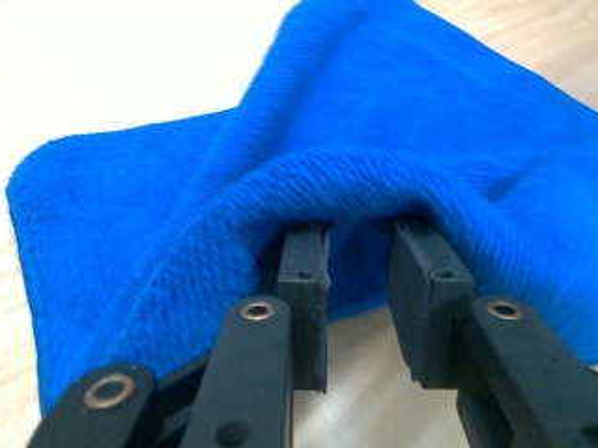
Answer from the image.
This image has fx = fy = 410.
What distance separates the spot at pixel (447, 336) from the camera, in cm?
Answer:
7.5 centimetres
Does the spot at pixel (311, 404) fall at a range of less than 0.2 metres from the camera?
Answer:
yes
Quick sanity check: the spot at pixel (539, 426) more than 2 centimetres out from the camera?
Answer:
yes
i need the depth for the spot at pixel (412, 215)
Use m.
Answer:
0.098 metres
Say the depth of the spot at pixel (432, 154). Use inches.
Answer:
7.4 inches
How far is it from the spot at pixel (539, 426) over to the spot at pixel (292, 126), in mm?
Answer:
156 millimetres
